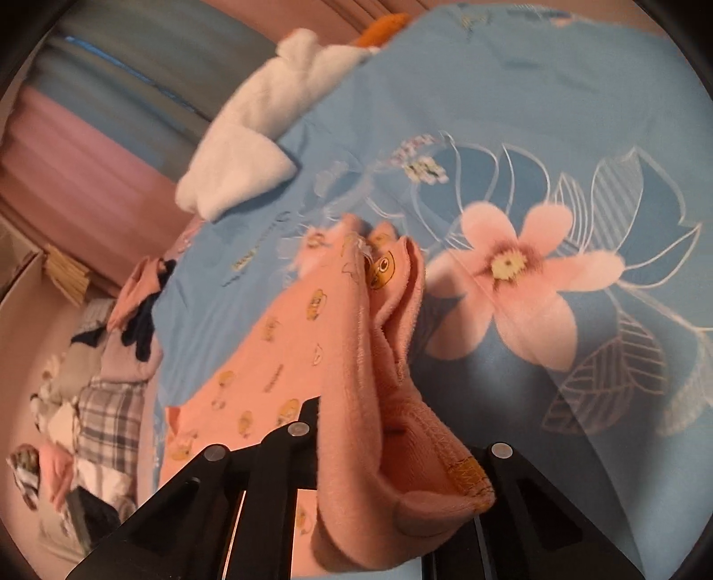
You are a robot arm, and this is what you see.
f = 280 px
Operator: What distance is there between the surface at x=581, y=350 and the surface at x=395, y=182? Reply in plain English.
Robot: The Euclidean distance from the surface at x=581, y=350 to the surface at x=395, y=182 measures 208 millimeters.
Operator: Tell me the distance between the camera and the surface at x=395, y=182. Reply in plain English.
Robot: The depth of the surface at x=395, y=182 is 235 millimeters.
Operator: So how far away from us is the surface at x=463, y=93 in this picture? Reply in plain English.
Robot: In camera coordinates, the surface at x=463, y=93 has a depth of 235 millimeters.
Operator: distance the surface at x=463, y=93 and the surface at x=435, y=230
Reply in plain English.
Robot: The surface at x=463, y=93 and the surface at x=435, y=230 sit about 220 millimeters from each other.
